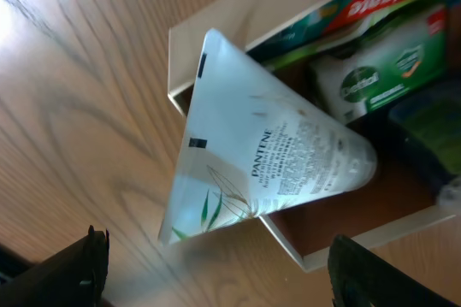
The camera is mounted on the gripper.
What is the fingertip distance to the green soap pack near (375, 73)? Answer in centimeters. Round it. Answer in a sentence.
That's about 17 centimetres.
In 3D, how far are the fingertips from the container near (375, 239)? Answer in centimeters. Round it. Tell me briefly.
Roughly 17 centimetres.
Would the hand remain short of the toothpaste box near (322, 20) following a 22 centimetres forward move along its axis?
No
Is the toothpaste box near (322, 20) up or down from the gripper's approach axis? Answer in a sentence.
To aim directly at the toothpaste box near (322, 20), the end effector must shift, in its own frame, up.
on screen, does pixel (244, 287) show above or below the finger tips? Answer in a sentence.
In the photo, pixel (244, 287) is below the finger tips.
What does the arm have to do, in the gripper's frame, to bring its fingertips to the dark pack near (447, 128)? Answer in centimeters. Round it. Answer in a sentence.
The dark pack near (447, 128) is 16 centimetres right, 1 centimetre up and 11 centimetres forward.
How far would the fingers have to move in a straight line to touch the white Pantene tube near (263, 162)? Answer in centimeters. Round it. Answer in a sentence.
It measures 4 centimetres.
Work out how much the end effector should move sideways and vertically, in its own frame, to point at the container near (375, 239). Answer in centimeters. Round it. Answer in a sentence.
The sideways and vertical offset from the gripper's axis to the container near (375, 239) is 12 centimetres right and 8 centimetres down.
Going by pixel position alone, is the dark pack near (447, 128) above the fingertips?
Yes.
